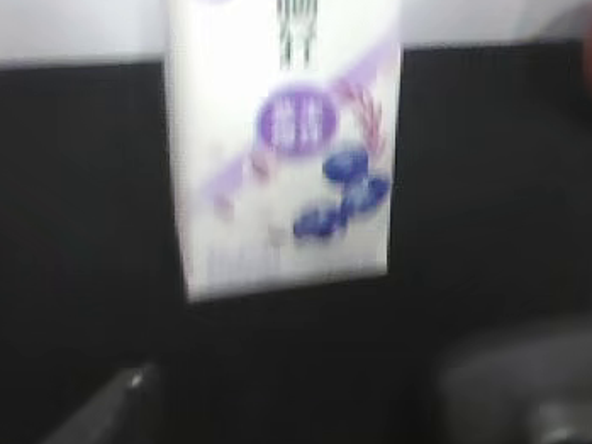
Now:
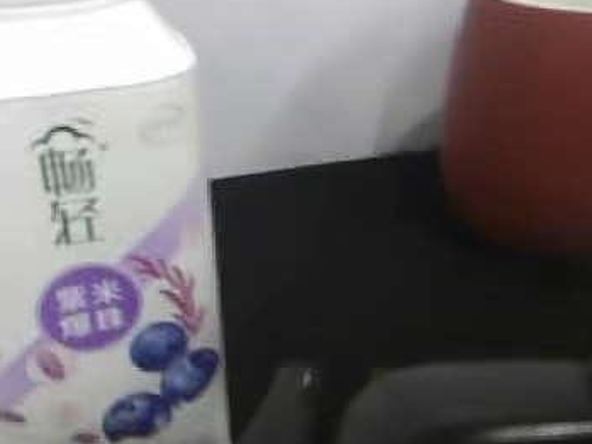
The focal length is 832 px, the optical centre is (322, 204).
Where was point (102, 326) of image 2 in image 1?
[304, 137]
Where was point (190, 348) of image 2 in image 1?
[370, 168]
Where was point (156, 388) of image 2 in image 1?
[338, 200]
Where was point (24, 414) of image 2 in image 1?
[234, 205]
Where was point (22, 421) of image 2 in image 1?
[232, 211]
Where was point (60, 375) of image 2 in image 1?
[266, 176]
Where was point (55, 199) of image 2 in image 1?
[284, 21]
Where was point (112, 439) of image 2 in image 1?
[298, 241]
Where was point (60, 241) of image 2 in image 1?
[282, 60]
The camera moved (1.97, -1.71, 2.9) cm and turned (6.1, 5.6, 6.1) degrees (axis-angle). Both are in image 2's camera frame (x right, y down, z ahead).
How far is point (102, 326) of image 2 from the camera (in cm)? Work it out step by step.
Match in image 1: (304, 137)
Lens distortion: small
Corrected for the turn = (304, 137) rotated by (-6.1, -5.6, -6.1) degrees = (220, 232)
Parallax in x = 220 − 102 = 118 px
Pixels from centre = 220 − 322 = -102 px
Depth = (focal length × move right − pixels from centre × move ahead) ÷ parallax = (832 × 1.97 − (-102) × 2.9) ÷ 118 = (1639.04 − (-295.8)) ÷ 118 = 1934.84 ÷ 118 = 16.4 cm
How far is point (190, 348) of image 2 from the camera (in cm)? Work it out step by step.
Match in image 1: (370, 168)
Lens distortion: small
Corrected for the turn = (370, 168) rotated by (-6.1, -5.6, -6.1) degrees = (289, 256)
Parallax in x = 289 − 190 = 99 px
Pixels from centre = 289 − 322 = -33 px
Depth = (focal length × move right − pixels from centre × move ahead) ÷ parallax = (832 × 1.97 − (-33) × 2.9) ÷ 99 = (1639.04 − (-95.7)) ÷ 99 = 1734.74 ÷ 99 = 17.5 cm
